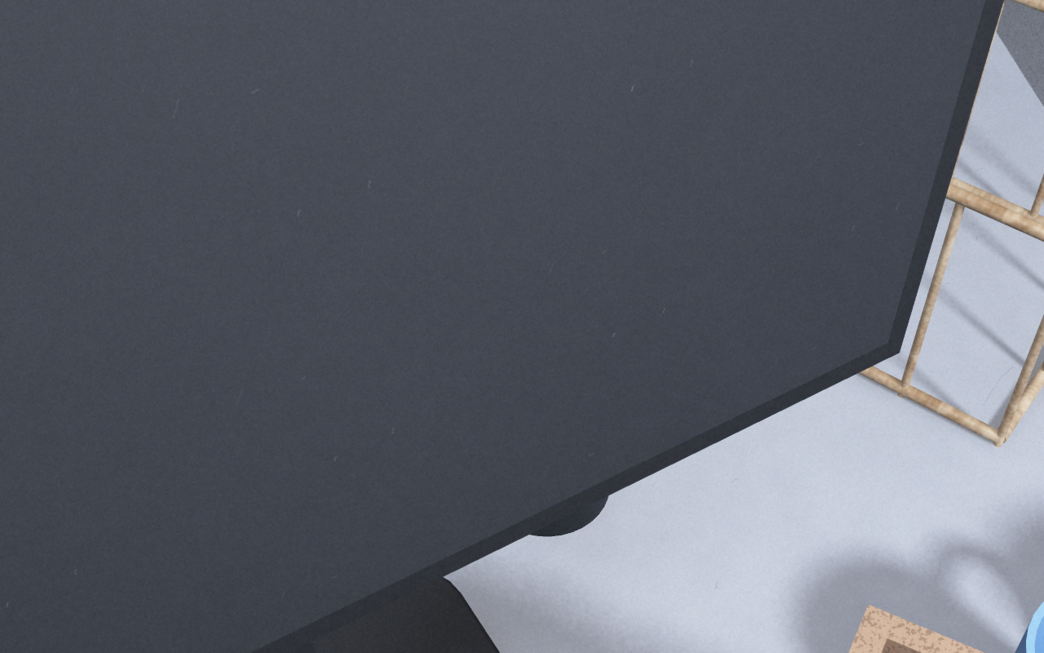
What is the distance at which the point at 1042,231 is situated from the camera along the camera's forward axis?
0.593 meters

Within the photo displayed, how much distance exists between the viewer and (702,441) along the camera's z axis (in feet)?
1.657

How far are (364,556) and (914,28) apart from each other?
0.739 feet

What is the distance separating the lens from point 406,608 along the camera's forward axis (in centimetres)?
60.8

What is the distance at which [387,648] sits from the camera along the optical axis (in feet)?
1.952

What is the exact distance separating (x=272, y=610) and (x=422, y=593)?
0.187 metres

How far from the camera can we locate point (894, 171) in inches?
17.89

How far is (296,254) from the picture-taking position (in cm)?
34.0

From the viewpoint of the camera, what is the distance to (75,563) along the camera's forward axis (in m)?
0.370

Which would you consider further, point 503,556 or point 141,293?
point 503,556

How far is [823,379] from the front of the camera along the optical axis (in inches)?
20.58

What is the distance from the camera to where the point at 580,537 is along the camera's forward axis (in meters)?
0.648

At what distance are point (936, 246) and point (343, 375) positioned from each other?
48.6 cm

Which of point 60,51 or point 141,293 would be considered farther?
point 141,293

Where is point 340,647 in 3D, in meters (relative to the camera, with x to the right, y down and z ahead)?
(-0.075, 0.133, 0.595)

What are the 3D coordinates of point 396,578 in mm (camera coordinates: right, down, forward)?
(-40, 80, 457)

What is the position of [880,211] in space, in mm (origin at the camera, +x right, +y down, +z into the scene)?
(117, -37, 466)

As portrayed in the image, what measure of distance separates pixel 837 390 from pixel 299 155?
1.456ft

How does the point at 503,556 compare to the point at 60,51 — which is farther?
the point at 503,556

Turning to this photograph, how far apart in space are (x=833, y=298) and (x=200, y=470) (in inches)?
8.91

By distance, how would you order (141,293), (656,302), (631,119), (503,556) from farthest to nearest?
(503,556) → (656,302) → (631,119) → (141,293)

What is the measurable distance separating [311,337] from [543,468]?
0.123m

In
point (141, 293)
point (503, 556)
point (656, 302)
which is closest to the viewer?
point (141, 293)
